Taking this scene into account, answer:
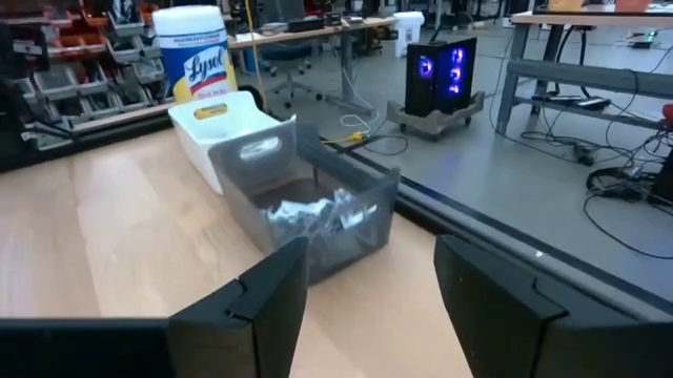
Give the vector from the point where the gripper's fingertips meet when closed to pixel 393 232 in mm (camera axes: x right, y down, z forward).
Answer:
(48, 25, 251)

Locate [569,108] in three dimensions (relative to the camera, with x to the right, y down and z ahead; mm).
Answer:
(1454, -522, 2125)

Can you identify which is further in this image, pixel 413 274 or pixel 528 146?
pixel 528 146

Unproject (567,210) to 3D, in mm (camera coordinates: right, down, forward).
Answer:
(1120, 95, 1652)

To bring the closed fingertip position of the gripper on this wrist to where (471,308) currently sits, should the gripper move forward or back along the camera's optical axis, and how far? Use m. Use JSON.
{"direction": "back", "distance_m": 0.027}

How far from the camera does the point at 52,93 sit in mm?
1908

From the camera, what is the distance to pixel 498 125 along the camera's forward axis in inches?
98.64

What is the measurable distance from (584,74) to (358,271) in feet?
7.364

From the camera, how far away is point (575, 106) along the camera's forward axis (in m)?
2.122

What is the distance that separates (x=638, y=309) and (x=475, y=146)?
7.343ft

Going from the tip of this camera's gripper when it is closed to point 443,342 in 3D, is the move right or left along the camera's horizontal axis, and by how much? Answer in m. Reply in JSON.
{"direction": "right", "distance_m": 0.065}

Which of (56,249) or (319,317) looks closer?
(319,317)

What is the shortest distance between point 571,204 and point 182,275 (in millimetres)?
1907

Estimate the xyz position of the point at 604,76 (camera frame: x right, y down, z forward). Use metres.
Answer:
(1.453, -0.632, 1.843)

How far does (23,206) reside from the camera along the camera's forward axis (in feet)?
1.486

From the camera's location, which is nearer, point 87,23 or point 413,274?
point 413,274

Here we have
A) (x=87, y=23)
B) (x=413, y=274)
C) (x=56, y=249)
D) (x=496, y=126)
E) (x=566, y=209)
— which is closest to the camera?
(x=413, y=274)

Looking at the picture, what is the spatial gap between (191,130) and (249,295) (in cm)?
57.8

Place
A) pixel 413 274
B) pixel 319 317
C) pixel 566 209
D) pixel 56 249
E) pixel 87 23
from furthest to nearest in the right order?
pixel 87 23 → pixel 566 209 → pixel 56 249 → pixel 413 274 → pixel 319 317

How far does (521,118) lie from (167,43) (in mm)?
2779

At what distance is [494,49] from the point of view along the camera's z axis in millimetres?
3928

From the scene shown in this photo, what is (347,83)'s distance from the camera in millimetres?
3243

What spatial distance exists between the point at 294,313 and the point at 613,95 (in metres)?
2.852

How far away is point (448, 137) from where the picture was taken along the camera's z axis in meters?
2.482

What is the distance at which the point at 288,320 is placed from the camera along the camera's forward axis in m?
0.079

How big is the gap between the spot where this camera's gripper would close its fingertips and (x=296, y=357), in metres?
0.174

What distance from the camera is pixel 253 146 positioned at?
0.423 m
